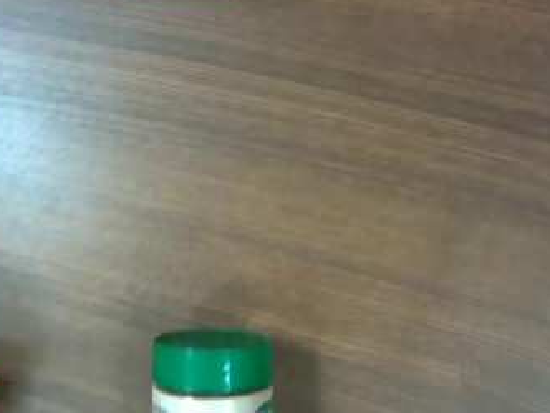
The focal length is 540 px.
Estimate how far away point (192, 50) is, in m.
0.333
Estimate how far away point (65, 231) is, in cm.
35.0
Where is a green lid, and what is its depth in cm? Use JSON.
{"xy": [209, 360], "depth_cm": 26.9}
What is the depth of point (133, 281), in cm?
34.3
